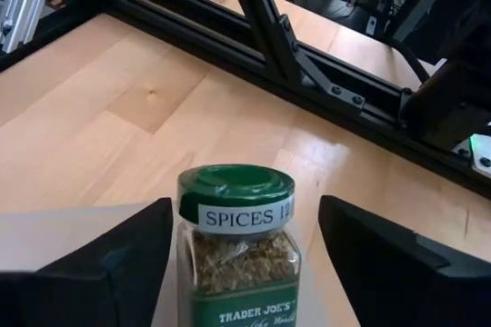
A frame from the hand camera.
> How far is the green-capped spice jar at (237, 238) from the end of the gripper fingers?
0.9 cm
